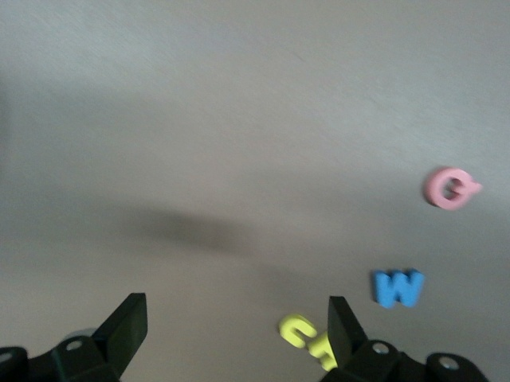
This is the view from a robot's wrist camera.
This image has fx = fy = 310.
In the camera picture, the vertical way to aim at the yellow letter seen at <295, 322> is down.
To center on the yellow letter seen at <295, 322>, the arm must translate right.
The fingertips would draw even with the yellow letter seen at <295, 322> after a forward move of 9.0 cm.
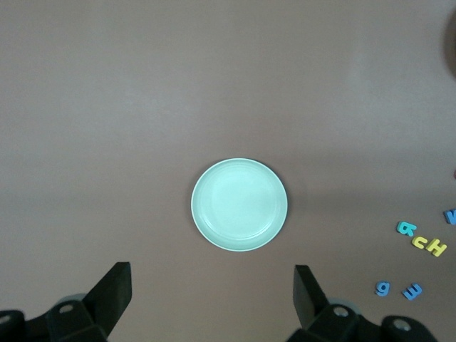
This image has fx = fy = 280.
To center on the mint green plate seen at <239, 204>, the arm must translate right.
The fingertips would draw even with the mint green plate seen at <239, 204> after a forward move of 42.9 cm.
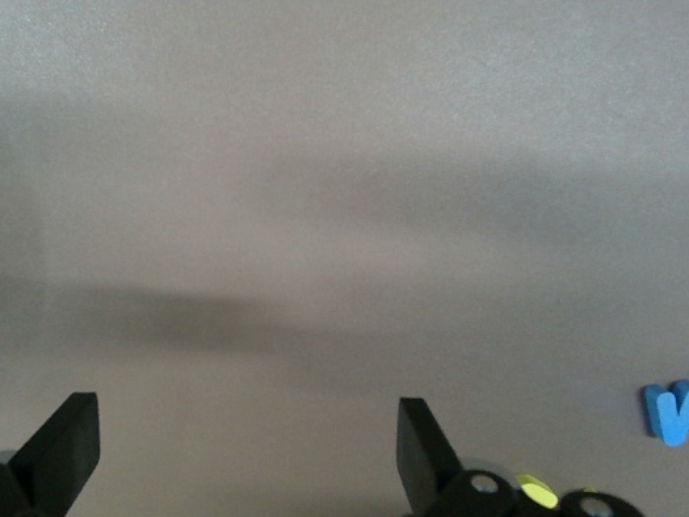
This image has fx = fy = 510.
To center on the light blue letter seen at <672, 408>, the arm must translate right.
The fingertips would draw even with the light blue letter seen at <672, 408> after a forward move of 8.1 cm.
